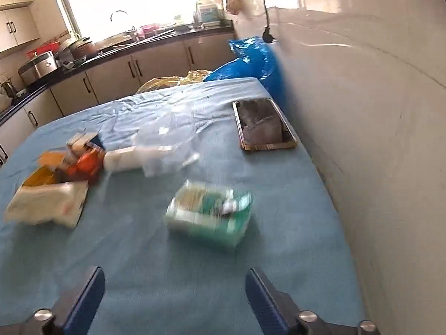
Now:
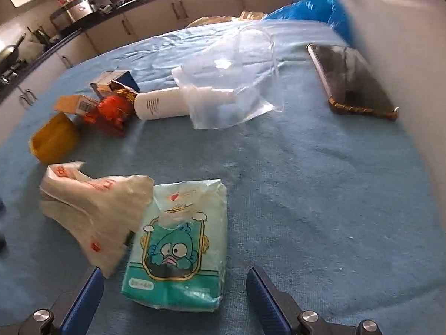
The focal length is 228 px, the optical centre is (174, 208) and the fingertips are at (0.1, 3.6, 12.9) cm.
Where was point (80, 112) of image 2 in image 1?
[63, 167]
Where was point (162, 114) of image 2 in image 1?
[123, 167]
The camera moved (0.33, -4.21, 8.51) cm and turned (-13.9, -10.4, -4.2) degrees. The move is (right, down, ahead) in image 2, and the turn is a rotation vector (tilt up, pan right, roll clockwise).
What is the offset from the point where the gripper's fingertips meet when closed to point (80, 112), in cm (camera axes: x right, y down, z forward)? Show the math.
Match in image 1: (63, 167)
Lens distortion: large, but it has little effect on this depth
Corrected for the turn = (63, 167) rotated by (13.9, 10.4, 4.2) degrees = (109, 104)
Shift in x = 109 - 80 = 29 px
Pixels from centre = 109 - 174 = -65 px
Depth = (focal length * move right - pixels from centre * move ahead) / shift = (228 * 0.33 - (-65) * 8.51) / 29 = (75.24 - (-553.15)) / 29 = 628.39 / 29 = 21.7 cm
Right of the camera ~ -10.1 cm
Down from the camera ~ -10.3 cm
Offset = (right, down, depth) - fingertips = (-10.1, -10.3, 21.7) - (0.1, 3.6, 12.9) = (-10.2, -13.9, 8.8) cm
Would the fingertips close on that exact spot? no
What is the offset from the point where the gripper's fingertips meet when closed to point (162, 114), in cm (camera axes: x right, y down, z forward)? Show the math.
Match in image 1: (123, 167)
Lens distortion: small
Corrected for the turn = (123, 167) rotated by (13.9, 10.4, 4.2) degrees = (168, 105)
Shift in y = 105 - 114 = -9 px, too small to triangulate
Depth by eye ~ 21.6 cm
Right of the camera ~ -1.2 cm
Down from the camera ~ -9.5 cm
Offset = (right, down, depth) - fingertips = (-1.2, -9.5, 21.6) - (0.1, 3.6, 12.9) = (-1.3, -13.1, 8.7) cm
Would the fingertips close on that exact spot? no
